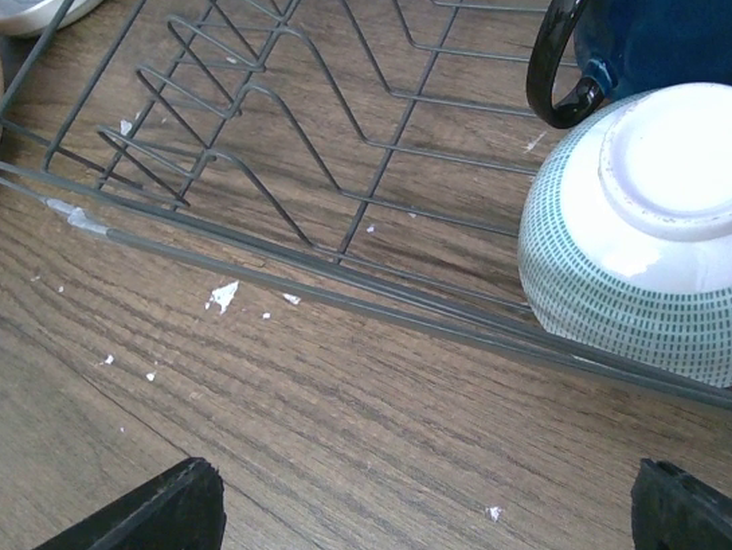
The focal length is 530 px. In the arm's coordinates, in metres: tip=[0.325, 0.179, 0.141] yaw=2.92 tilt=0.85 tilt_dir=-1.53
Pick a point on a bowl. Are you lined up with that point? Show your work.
Bowl: pixel (691, 236)
Spot straight below the gripper: (515, 501)
Gap right in the image ≈ 0.062 m
Gap up in the image ≈ 0.067 m
Image right, in the arm's axes = (cos(yaw), sin(yaw)) = (cos(2.92), sin(2.92)) = (-0.976, 0.220)
Image up, in the arm's axes = (-sin(yaw), cos(yaw)) = (-0.220, -0.976)
Move = gap right × image right + gap up × image up = 0.062 × (-0.976, 0.220) + 0.067 × (-0.220, -0.976) = (-0.075, -0.052) m
New position = tip + move = (0.325, 0.179) + (-0.075, -0.052) = (0.250, 0.127) m
Distance to move = √((-0.075)² + (-0.052)²) = 0.091 m
Lined up (within 0.02 m)? 0.091 ≥ 0.02, so no
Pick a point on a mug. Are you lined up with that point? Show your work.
Mug: pixel (691, 27)
Spot straight below the gripper: (515, 501)
Gap right in the image ≈ 0.078 m
Gap up in the image ≈ 0.150 m
Image right, in the arm's axes = (cos(yaw), sin(yaw)) = (cos(2.92), sin(2.92)) = (-0.976, 0.220)
Image up, in the arm's axes = (-sin(yaw), cos(yaw)) = (-0.220, -0.976)
Move = gap right × image right + gap up × image up = 0.078 × (-0.976, 0.220) + 0.150 × (-0.220, -0.976) = (-0.109, -0.129) m
New position = tip + move = (0.325, 0.179) + (-0.109, -0.129) = (0.216, 0.050) m
Distance to move = √((-0.109)² + (-0.129)²) = 0.169 m
Lined up (within 0.02 m)? 0.169 ≥ 0.02, so no
